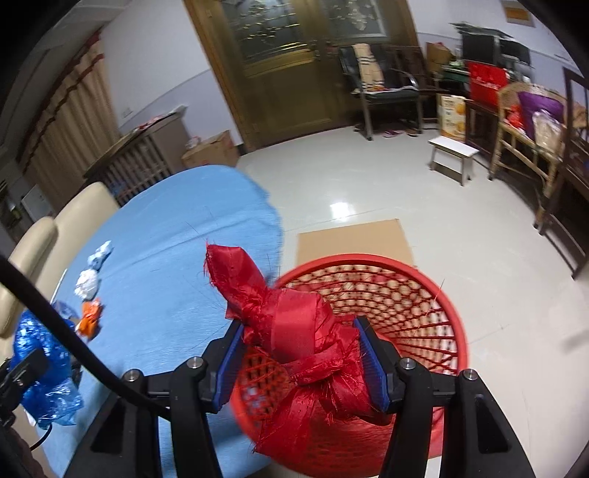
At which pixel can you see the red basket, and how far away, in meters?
(423, 293), 0.221 meters

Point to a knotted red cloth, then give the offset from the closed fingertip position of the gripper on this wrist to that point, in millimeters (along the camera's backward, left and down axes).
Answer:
(294, 330), offset (40, 3, -7)

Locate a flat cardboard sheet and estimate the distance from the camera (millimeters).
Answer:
[353, 235], 454 millimeters

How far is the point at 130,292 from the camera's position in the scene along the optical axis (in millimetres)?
267

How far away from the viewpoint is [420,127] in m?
1.670

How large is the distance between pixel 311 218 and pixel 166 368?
3.834 feet

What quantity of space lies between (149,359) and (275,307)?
18.7cm

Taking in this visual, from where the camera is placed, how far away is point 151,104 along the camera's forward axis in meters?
1.714

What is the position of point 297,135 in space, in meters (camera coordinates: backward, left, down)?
(-2.310, 0.007, -1.408)

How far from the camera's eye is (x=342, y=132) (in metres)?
2.094

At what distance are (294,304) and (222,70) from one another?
2604 millimetres

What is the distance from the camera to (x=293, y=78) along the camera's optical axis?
180.8cm

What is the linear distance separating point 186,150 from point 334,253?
92.62 inches

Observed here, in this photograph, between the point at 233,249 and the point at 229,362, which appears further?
the point at 233,249

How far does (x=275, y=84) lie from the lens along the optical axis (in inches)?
72.63

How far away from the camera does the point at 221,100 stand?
188.6cm

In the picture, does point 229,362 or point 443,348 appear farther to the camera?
point 443,348

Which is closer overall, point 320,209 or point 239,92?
point 320,209

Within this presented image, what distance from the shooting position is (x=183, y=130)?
1.984m

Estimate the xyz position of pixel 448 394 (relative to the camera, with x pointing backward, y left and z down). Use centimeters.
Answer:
(-5.7, -5.4, 4.9)
